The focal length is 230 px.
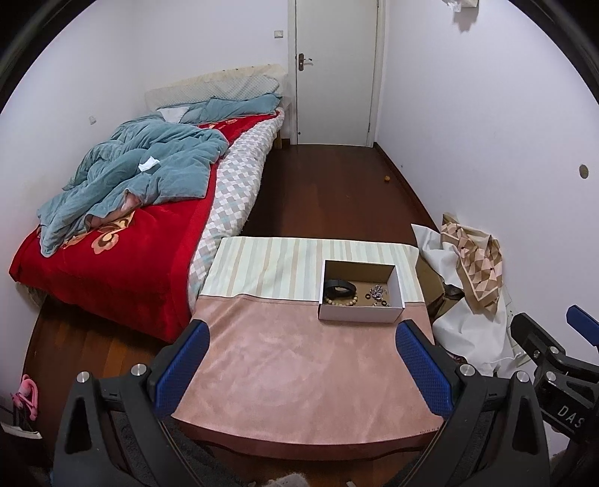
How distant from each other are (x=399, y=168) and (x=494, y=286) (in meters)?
1.454

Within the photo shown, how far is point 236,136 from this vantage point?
4.061ft

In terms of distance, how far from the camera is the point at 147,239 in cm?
58.8

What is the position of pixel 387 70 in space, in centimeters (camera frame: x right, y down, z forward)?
(84.1, -178.6, 159.1)

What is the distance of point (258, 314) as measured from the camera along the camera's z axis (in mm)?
510

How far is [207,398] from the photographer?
368 millimetres

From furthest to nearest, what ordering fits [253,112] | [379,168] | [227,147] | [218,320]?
[379,168] → [253,112] → [227,147] → [218,320]

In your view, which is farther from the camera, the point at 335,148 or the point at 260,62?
the point at 335,148

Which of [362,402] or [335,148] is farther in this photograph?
[335,148]

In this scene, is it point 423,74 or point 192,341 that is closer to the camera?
point 192,341

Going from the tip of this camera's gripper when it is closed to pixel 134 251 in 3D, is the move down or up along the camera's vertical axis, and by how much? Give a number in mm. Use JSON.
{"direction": "up", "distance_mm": 43}

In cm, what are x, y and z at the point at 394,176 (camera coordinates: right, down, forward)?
(84.6, -70.9, 188.7)

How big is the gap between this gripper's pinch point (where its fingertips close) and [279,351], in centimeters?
36.5

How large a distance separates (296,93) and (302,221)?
149.9 cm

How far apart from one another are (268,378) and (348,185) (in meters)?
1.609

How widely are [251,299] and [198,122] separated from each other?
1.862 meters

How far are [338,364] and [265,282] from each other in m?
0.262

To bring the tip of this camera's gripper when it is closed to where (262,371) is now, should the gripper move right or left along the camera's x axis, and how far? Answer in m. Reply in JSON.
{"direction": "left", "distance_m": 0.077}

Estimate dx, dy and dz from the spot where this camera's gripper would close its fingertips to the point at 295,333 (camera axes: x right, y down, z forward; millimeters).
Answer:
(-11, 137, 351)

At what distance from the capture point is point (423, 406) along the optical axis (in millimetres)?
350

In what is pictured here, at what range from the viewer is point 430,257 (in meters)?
0.934

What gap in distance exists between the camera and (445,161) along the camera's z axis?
1103mm

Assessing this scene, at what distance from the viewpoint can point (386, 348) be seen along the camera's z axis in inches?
17.70

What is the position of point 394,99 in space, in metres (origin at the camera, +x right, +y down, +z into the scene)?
(0.850, -1.404, 1.619)

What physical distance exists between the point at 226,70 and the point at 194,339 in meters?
2.504

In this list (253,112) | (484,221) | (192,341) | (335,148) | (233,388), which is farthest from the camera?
(335,148)

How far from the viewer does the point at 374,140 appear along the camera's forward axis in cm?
230.1
